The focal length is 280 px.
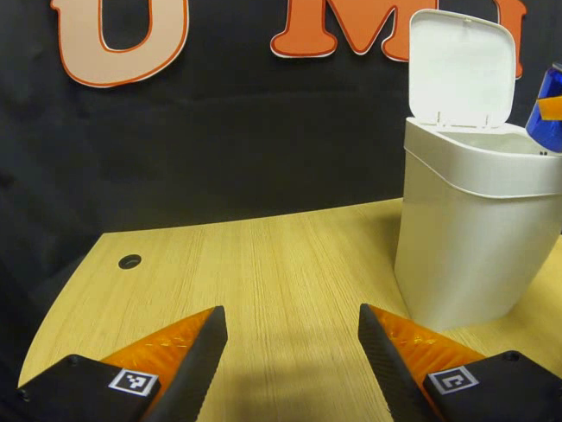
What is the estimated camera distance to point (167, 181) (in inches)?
19.99

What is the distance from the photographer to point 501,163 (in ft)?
0.56

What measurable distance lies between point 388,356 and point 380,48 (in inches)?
20.26

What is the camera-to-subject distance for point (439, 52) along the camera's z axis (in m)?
0.28

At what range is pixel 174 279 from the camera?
0.44 meters

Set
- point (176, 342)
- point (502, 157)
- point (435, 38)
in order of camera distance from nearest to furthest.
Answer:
point (176, 342) → point (502, 157) → point (435, 38)

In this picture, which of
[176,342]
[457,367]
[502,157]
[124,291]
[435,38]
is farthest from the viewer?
[124,291]

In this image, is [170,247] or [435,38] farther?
[170,247]

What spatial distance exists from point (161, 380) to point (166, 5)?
0.48 metres

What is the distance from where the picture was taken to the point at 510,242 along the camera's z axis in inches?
8.27

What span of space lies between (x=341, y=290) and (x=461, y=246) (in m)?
0.21

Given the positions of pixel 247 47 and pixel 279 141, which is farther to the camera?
pixel 279 141

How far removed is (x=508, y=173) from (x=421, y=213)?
13.6 centimetres

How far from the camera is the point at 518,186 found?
0.577ft

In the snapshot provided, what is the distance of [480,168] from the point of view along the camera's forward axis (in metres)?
0.18

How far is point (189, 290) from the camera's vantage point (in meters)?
0.41

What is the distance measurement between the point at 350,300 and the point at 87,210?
565mm

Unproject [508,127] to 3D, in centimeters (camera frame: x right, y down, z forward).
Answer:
(35.9, -14.2, 30.6)

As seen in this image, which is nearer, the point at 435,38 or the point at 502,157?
the point at 502,157

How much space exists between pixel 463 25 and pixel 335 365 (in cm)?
54.0

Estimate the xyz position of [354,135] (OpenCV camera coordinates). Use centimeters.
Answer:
(14.6, -16.9, 51.5)

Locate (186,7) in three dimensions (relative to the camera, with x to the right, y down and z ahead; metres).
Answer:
(-0.147, -0.340, 0.286)

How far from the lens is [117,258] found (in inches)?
19.04
